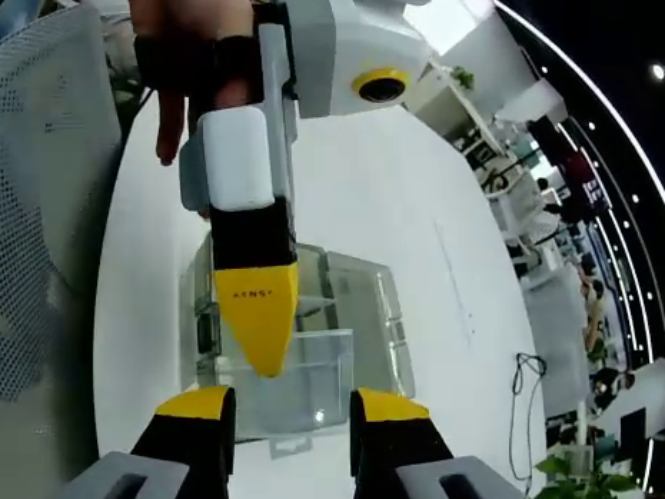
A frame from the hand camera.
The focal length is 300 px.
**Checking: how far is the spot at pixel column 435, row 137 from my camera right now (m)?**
about 0.989 m

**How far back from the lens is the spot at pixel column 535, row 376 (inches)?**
about 30.5 in

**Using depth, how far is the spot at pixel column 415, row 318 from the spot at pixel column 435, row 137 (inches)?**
about 31.3 in

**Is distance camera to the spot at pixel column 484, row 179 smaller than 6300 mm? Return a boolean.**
true

